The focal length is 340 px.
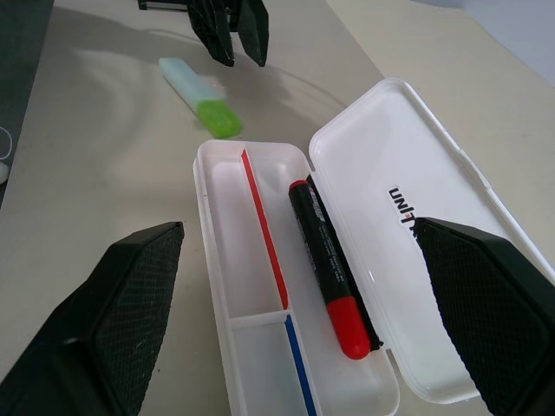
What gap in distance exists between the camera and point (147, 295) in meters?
0.07

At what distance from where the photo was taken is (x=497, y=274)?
67 millimetres

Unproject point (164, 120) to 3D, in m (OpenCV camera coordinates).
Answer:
(-0.095, -0.075, 0.299)

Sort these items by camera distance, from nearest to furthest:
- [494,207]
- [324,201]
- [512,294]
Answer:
1. [512,294]
2. [494,207]
3. [324,201]

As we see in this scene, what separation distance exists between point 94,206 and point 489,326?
0.766ft

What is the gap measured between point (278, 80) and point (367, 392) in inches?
12.47

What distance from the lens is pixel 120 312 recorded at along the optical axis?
61mm

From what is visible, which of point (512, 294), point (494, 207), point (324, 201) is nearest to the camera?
point (512, 294)

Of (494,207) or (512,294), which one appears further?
(494,207)

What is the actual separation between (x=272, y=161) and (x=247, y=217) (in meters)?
0.06

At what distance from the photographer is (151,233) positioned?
0.275 feet

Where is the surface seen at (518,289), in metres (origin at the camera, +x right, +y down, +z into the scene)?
(0.045, 0.015, 0.062)

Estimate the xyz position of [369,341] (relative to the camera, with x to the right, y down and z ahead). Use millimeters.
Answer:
(60, 84, 212)

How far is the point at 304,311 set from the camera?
0.22 metres

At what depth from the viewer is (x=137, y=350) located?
6.7 centimetres

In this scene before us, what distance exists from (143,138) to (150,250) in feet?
0.75

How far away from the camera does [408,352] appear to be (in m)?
0.21

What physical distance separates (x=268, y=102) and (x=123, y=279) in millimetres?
315

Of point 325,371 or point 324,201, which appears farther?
point 324,201

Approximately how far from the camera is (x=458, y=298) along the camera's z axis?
80 mm

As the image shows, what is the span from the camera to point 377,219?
0.24m

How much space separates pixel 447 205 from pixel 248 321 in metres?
0.14
